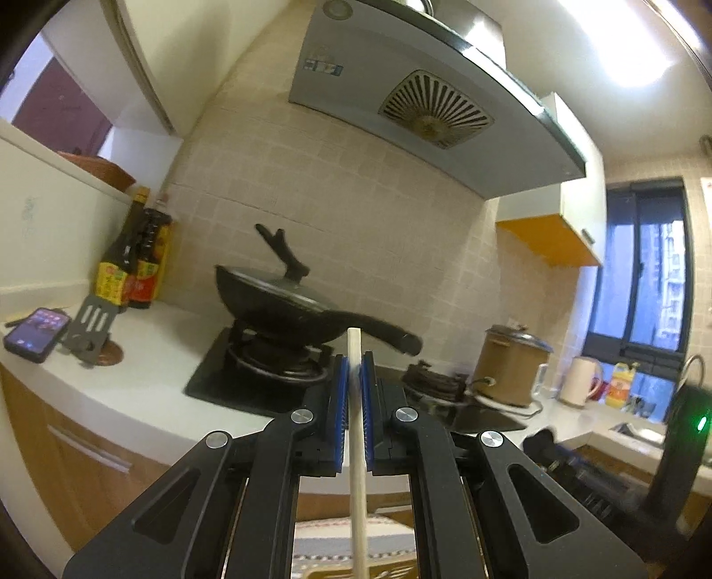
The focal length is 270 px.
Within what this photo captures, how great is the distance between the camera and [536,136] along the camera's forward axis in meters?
0.55

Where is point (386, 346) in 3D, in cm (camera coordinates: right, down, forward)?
(10.6, 17.6, 93.0)

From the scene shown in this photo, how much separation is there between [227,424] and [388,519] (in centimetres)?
26.7

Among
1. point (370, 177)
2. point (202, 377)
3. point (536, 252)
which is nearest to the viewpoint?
point (202, 377)

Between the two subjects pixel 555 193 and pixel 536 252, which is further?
pixel 536 252

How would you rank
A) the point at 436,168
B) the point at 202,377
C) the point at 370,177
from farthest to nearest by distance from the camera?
the point at 436,168 > the point at 370,177 > the point at 202,377

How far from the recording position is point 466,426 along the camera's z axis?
48.2 centimetres

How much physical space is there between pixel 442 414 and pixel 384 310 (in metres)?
0.46

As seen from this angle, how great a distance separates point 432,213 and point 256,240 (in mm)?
624

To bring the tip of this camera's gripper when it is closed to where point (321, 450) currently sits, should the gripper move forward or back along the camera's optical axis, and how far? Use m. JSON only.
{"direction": "back", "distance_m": 0.064}

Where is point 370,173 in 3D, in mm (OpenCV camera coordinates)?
(52, -415, 864)

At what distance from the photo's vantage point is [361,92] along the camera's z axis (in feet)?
2.19

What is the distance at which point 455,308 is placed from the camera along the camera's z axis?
1020mm

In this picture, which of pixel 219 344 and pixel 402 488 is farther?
pixel 219 344

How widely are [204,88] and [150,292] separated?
2.070ft

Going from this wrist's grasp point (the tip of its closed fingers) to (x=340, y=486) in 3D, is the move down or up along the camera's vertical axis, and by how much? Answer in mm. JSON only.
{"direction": "down", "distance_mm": 191}

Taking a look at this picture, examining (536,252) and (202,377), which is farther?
(536,252)

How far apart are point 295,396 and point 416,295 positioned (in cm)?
64.5

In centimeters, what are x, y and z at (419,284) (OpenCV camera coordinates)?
(23.1, -4.0, 95.9)

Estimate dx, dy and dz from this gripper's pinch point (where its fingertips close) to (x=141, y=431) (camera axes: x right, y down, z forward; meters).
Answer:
(-0.223, 0.107, 0.063)

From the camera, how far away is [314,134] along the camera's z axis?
78.9 cm

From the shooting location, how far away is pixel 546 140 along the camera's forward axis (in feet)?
1.78

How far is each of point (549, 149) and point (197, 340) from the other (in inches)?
40.95

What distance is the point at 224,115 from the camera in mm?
681

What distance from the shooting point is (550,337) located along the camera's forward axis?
1140 mm

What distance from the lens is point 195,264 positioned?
2.346 feet

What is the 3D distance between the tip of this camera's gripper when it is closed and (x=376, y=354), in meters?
0.81
